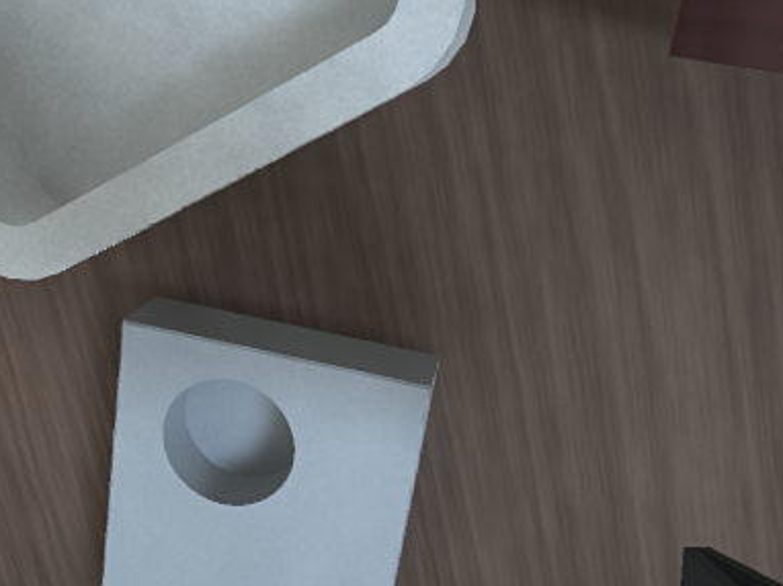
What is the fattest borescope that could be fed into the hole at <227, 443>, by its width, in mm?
24 millimetres
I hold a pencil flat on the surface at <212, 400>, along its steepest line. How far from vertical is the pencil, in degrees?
90°
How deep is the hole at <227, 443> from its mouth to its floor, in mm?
11 millimetres
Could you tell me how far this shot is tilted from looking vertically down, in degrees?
18°
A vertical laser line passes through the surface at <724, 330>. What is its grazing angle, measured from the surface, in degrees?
90°
